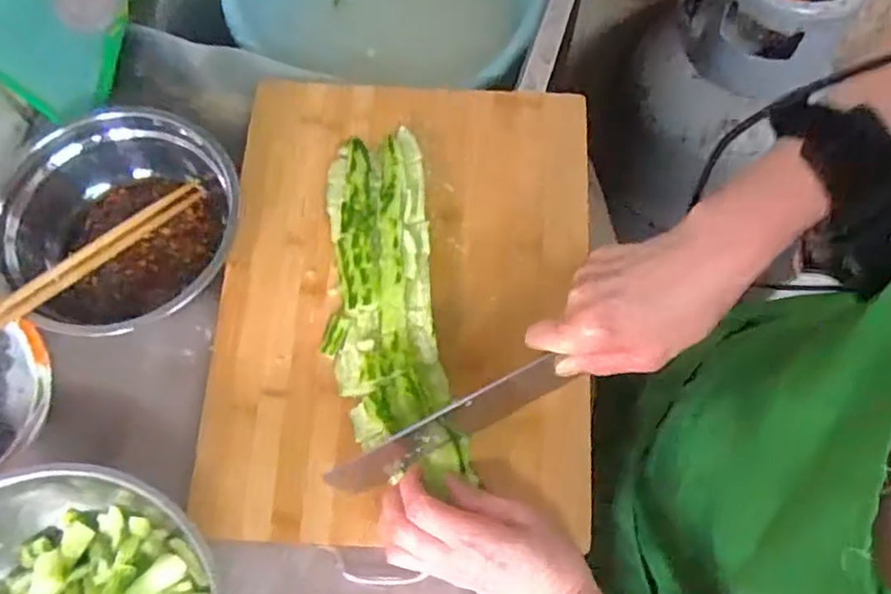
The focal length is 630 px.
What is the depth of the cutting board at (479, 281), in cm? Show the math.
Opposite edges: (374, 87), (374, 547)
Real size ≈ 35.0 cm
Size in the image = 547 − 87 = 460 px
Depth = focal length × real size / size in the image = 630 × 35.0 / 460 = 47.9 cm
